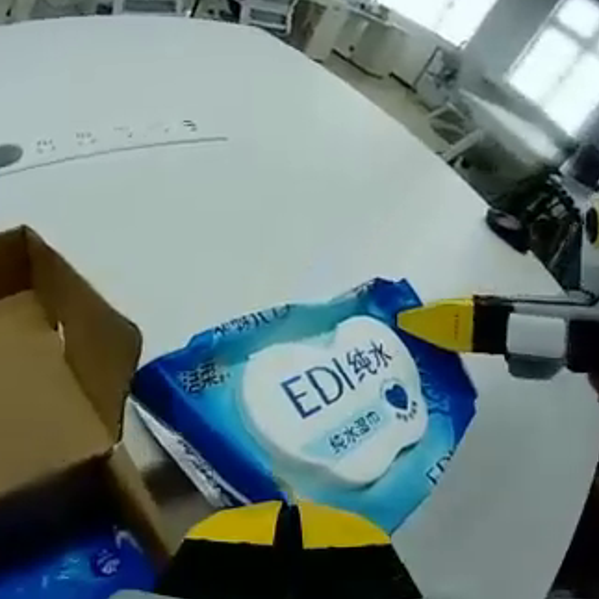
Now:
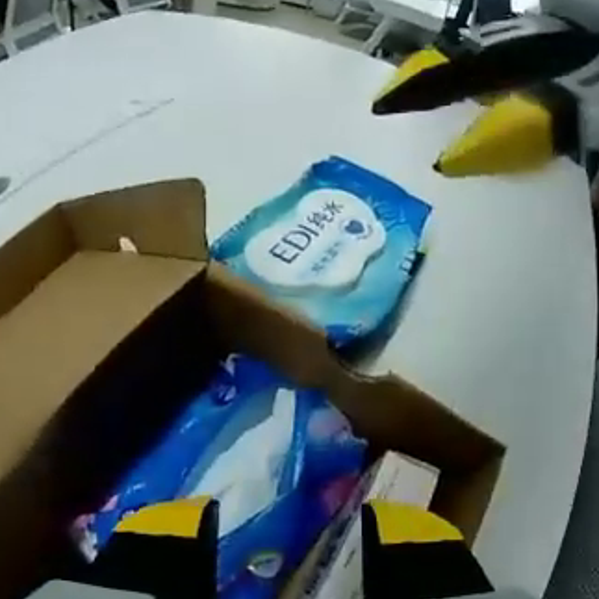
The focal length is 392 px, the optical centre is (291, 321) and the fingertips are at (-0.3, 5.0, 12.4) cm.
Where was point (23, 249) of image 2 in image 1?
out of view
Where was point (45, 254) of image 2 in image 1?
out of view
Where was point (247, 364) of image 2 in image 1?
[134, 552]
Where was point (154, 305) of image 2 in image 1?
[47, 467]
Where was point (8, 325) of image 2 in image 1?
out of view
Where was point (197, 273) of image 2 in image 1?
[98, 455]
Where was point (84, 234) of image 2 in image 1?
[38, 276]
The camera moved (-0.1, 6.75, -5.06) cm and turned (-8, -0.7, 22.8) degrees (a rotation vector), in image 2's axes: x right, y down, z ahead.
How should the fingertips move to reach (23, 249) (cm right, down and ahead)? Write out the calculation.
Match in image 1: out of view, so can't triangulate
Estimated depth ≈ 22.1 cm
Right of the camera ≈ -18.5 cm
Down from the camera ≈ -5.0 cm
From the fingertips = (right, down, depth) - fingertips = (-18.5, -5.0, 22.1) - (-0.3, 5.0, 12.4) = (-18.2, -10.0, 9.7) cm
Would the fingertips close on that exact spot? no
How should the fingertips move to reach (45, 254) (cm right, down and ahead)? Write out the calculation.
Match in image 1: out of view, so can't triangulate
Estimated depth ≈ 23.6 cm
Right of the camera ≈ -17.5 cm
Down from the camera ≈ -4.7 cm
From the fingertips = (right, down, depth) - fingertips = (-17.5, -4.7, 23.6) - (-0.3, 5.0, 12.4) = (-17.2, -9.7, 11.2) cm
Would the fingertips close on that exact spot? no
